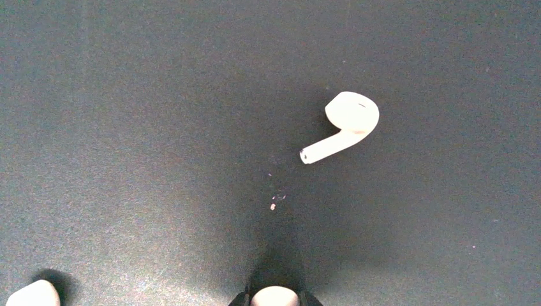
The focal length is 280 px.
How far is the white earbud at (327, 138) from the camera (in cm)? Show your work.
Real span ≈ 3.2 cm
Opposite edges: (304, 162), (368, 98)
Span in the image = √((368 - 304)² + (162 - 98)²) = 91 px
Distance = focal length × real span / span in the image = 280 × 3.2 / 91 = 9.8 cm
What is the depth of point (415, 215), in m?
0.108
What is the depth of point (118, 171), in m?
0.106
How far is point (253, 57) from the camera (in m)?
0.104
